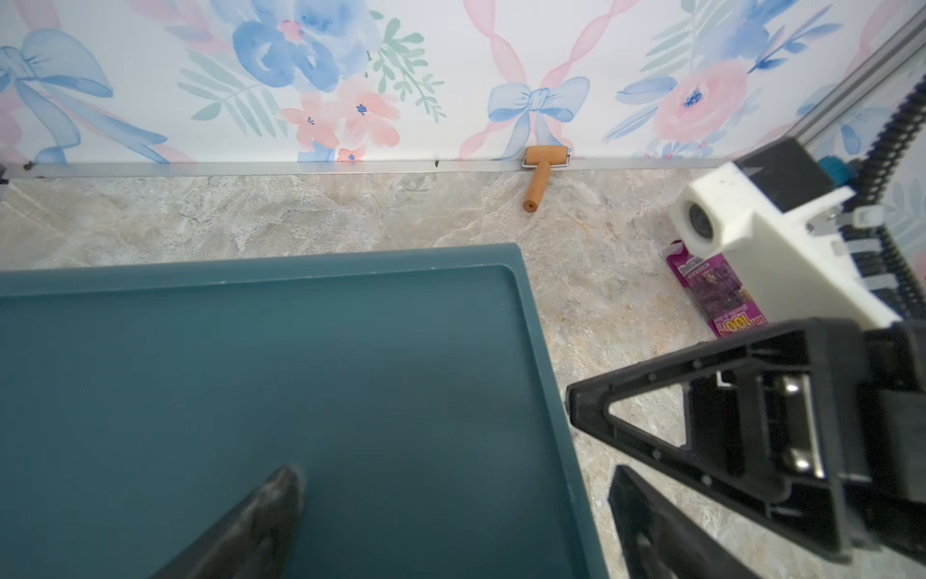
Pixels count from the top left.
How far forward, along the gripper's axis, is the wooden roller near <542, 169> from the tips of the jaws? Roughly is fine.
0.43 metres
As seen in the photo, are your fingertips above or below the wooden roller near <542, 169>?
Below
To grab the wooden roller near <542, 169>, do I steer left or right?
Right
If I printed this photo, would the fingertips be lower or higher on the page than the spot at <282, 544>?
Higher
